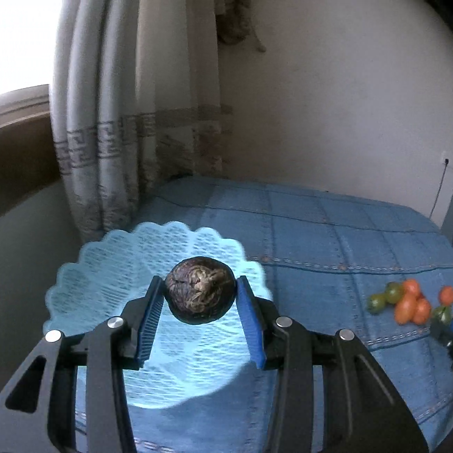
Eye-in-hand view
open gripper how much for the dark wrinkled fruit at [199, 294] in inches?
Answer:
1.5
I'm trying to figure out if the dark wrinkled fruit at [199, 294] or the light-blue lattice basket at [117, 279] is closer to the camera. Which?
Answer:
dark wrinkled fruit
